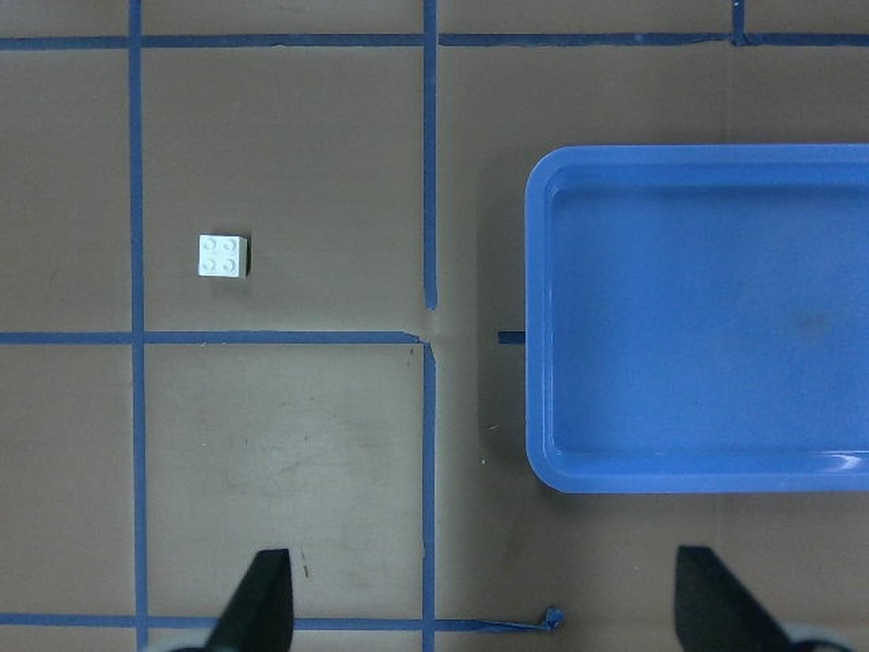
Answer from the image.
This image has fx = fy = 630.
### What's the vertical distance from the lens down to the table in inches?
roughly 20.3 in

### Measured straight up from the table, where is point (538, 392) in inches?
roughly 1.3 in

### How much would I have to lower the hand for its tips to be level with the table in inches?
roughly 14.1 in

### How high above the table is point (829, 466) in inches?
roughly 0.7 in

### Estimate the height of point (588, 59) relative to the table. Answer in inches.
roughly 0.0 in

